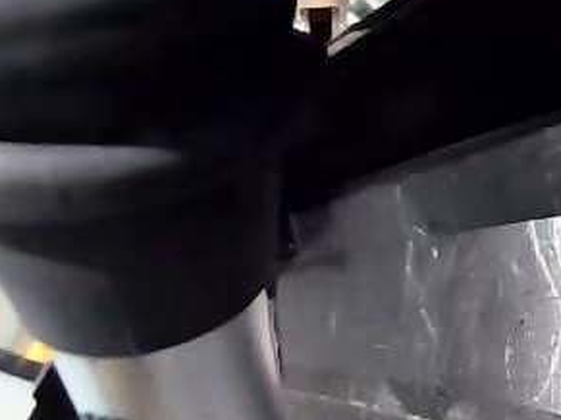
- the spot at pixel 457,297 distance to camera (centimeters): 11.3
- distance from camera to the spot at pixel 170,380 (centimeters): 6.7
- the spot at pixel 143,397 depth value (centimeters): 6.9
- viewer distance to the spot at pixel 60,297 (centimeters): 6.2
- camera depth of the spot at pixel 230,247 (centimeters): 6.2
- the spot at pixel 132,222 camera distance (centimeters): 5.7
- Euclidean distance the spot at pixel 230,247 to the spot at pixel 457,297 (centimeters): 6.7
